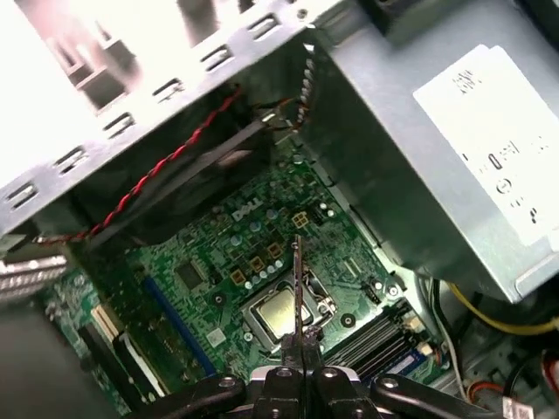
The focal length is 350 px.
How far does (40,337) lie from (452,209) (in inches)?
11.75

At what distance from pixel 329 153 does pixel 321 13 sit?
0.393ft

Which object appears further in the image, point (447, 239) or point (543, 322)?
point (543, 322)

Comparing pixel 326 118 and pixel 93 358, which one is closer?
pixel 326 118

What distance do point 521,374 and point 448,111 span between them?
0.26 meters

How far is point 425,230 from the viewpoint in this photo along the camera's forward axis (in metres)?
0.18

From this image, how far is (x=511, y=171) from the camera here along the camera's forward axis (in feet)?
0.47

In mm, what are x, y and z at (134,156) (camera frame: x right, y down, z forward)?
(-58, -23, 139)

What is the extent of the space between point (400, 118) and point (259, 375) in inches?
4.49

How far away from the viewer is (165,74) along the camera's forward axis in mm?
129

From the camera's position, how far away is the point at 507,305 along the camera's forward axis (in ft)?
0.95

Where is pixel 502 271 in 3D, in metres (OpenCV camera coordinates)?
(0.092, 0.024, 0.141)

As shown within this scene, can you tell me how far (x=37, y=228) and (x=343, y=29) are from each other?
154mm

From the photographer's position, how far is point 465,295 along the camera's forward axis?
0.955 feet

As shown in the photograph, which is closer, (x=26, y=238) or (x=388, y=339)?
(x=26, y=238)

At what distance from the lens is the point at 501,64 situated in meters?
0.14

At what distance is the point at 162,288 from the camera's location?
0.928 ft

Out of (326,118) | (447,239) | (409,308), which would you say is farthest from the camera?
(409,308)

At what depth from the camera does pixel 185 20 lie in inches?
11.73

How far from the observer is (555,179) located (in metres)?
0.14

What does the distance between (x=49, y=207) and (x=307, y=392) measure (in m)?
0.12

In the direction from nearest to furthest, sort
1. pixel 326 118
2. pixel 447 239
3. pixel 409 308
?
pixel 447 239 < pixel 326 118 < pixel 409 308

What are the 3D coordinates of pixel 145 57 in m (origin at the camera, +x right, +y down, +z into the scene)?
(-0.115, -0.136, 0.296)
